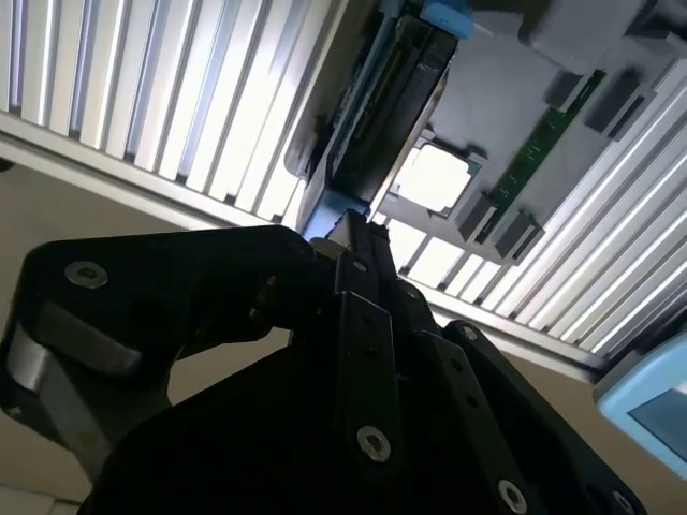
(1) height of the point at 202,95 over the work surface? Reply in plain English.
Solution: Its height is 0.0cm.
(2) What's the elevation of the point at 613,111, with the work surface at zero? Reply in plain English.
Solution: Its height is 2.7cm.
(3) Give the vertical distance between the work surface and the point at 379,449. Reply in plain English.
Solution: It's 27.4cm up.
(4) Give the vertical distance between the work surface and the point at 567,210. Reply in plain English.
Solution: Its height is 0.0cm.
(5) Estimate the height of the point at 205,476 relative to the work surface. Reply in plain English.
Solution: Its height is 28.0cm.
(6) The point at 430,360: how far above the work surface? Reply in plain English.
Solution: It's 24.8cm up.
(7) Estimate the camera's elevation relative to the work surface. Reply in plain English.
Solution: It's 31.2cm up.
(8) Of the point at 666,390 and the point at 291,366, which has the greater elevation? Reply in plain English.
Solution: It's the point at 291,366.
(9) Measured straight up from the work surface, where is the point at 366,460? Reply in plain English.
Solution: It's 27.7cm up.
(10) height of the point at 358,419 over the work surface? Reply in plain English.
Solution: It's 27.0cm up.
